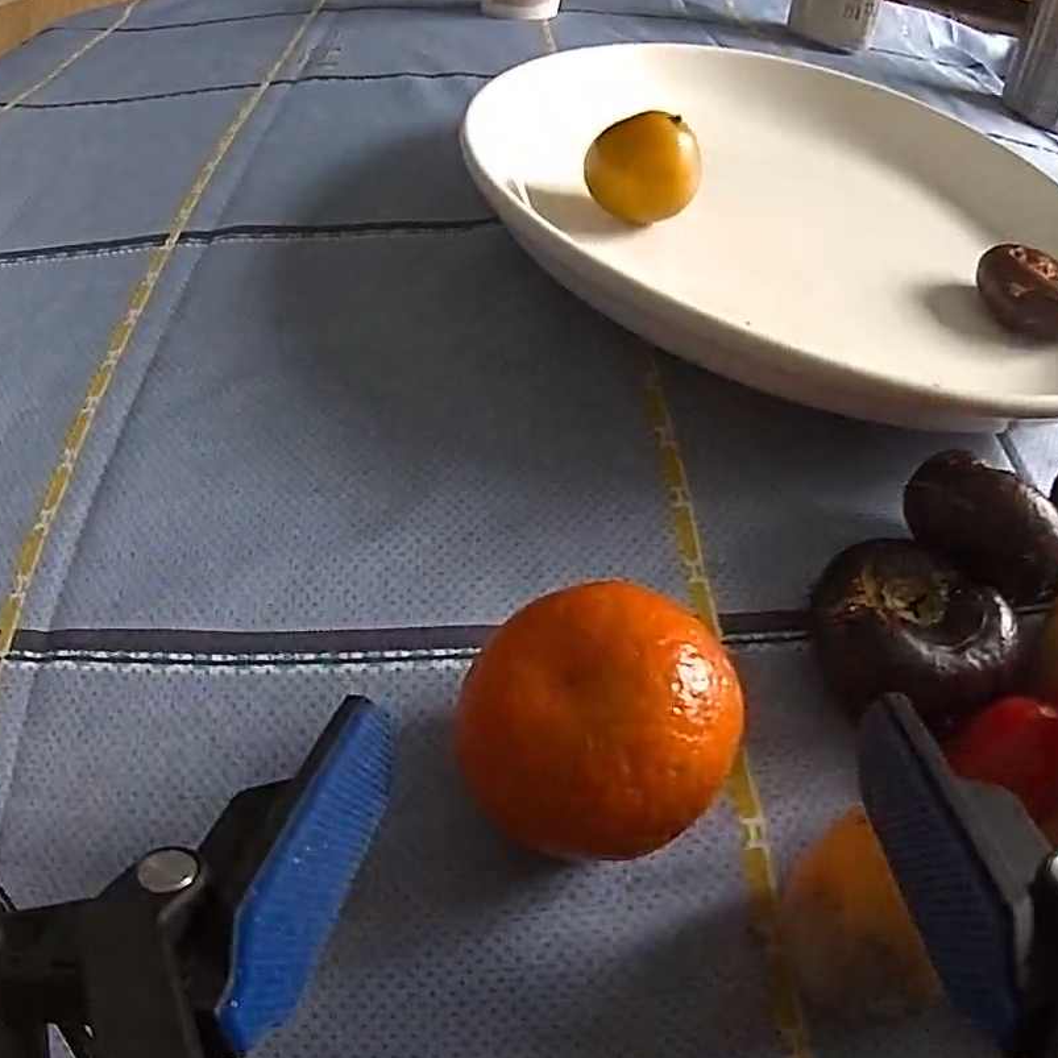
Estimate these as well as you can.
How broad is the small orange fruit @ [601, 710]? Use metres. 0.042 m
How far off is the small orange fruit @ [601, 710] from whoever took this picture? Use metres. 0.114 m
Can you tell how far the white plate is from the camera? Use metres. 0.276 m
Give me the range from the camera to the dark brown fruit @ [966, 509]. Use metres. 0.166 m
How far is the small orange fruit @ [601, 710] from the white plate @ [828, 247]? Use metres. 0.217 m
